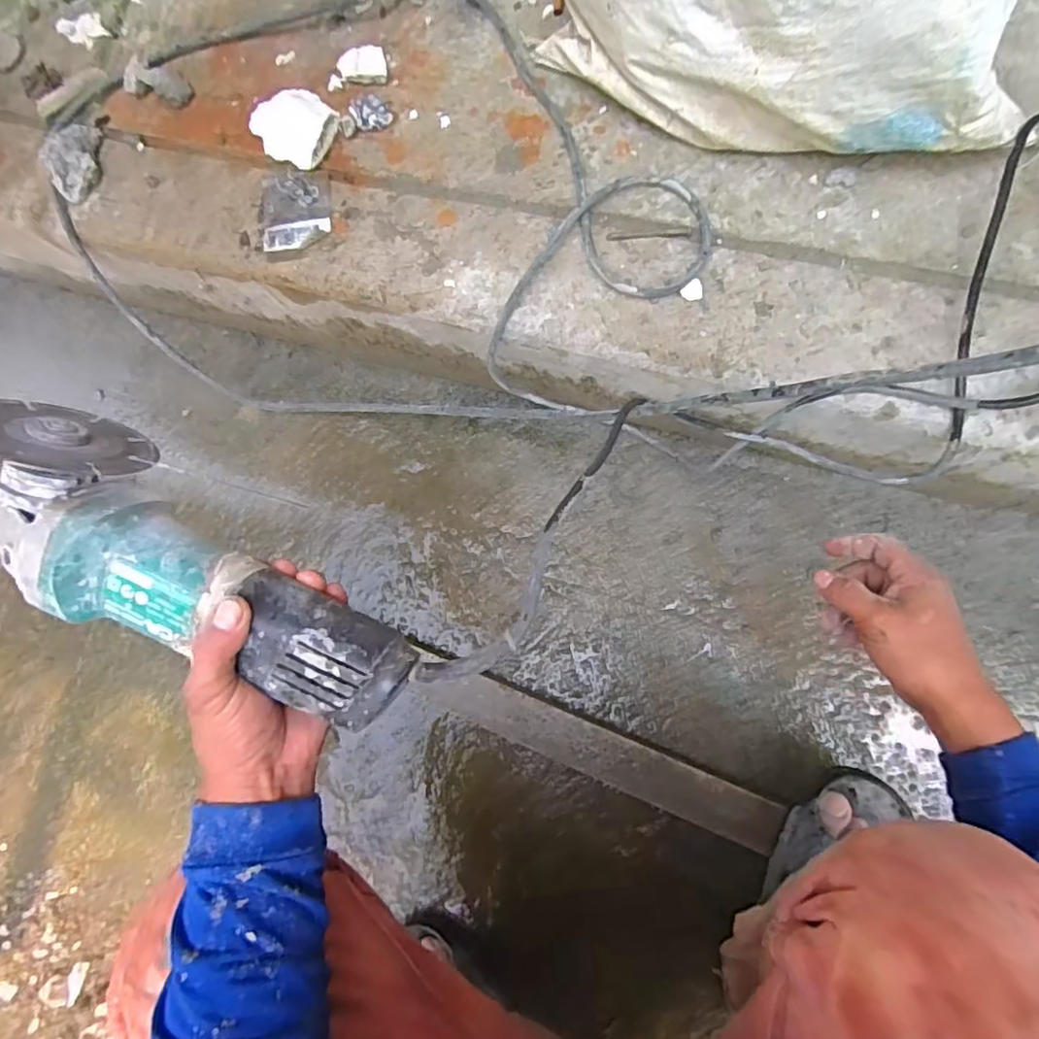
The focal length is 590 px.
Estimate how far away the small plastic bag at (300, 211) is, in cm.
59.2
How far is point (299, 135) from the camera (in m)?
0.580
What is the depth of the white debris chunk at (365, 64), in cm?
59.5
